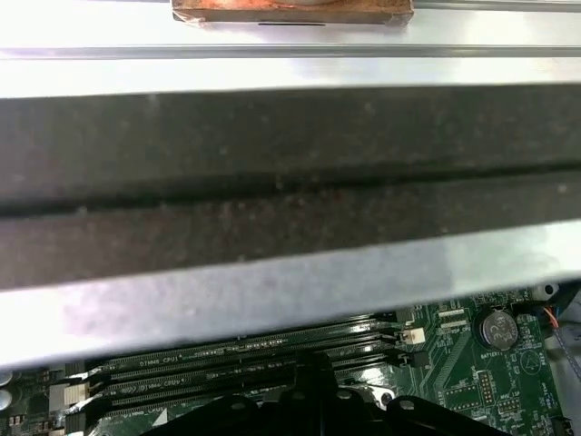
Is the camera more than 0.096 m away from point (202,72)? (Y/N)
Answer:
Y.
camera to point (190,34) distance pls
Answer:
0.217 m from the camera.
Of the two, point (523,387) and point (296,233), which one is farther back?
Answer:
That would be point (523,387).
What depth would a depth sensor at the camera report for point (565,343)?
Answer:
That's 0.173 m.
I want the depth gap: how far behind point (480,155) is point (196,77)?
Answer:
Roughly 0.185 m.
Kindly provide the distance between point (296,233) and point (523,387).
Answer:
The distance is about 0.217 m.
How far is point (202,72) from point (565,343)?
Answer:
approx 0.244 m
